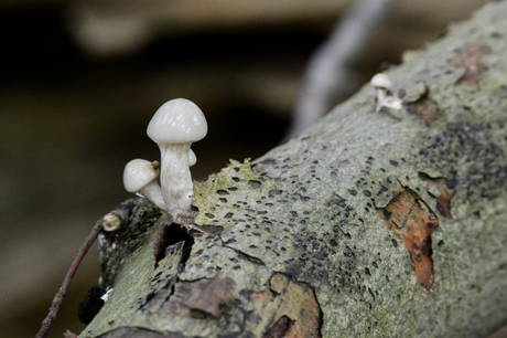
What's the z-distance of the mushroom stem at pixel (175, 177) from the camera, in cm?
16.9 centimetres
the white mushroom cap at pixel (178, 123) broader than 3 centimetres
No
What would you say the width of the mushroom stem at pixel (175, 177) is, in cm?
0.9 centimetres
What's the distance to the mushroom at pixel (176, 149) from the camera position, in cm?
17.5 centimetres
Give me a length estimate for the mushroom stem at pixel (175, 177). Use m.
0.019 metres
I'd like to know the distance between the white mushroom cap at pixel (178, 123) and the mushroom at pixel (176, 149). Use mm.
12 millimetres
